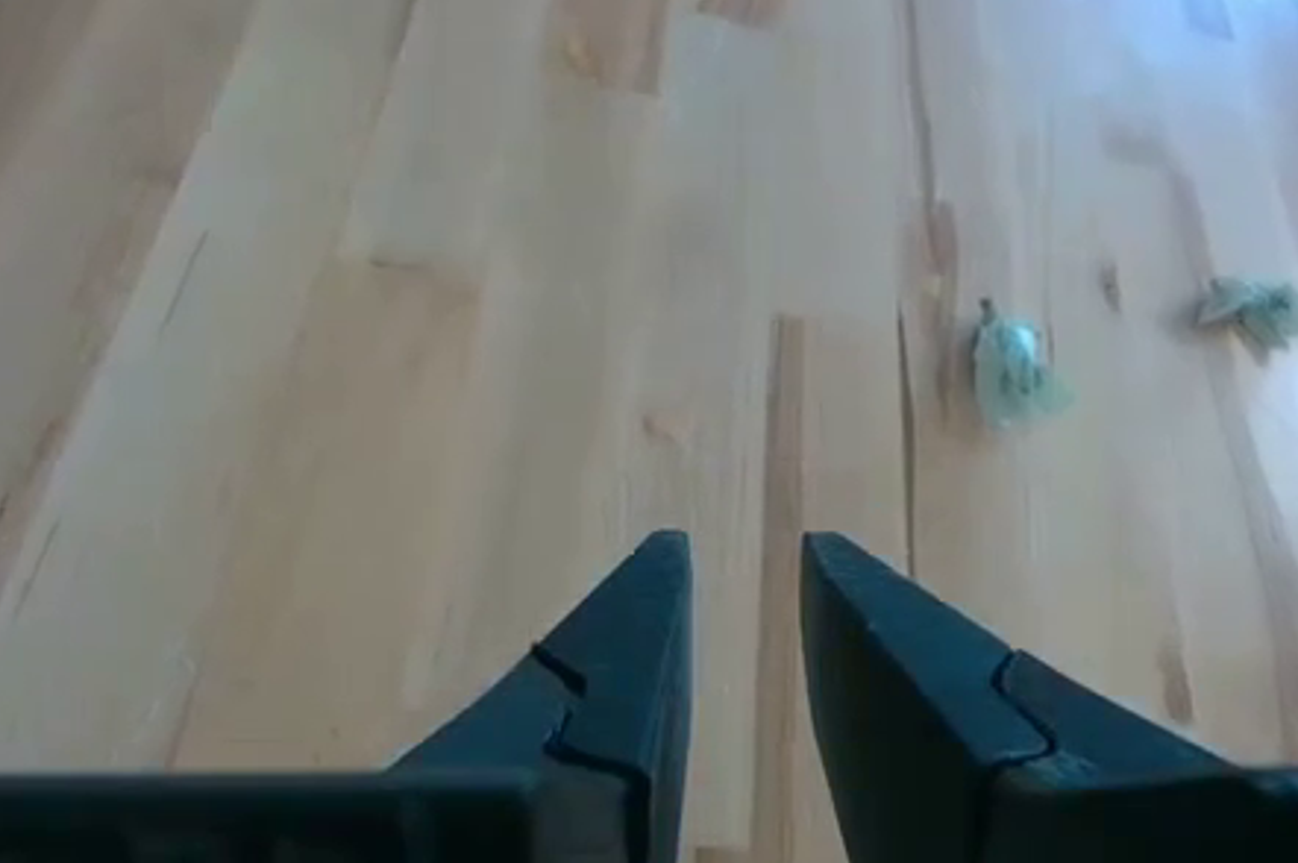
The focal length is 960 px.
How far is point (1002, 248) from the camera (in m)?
0.338
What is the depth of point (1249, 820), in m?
0.040
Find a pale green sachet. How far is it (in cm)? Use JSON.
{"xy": [1023, 394], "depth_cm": 29.6}
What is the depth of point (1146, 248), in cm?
35.7
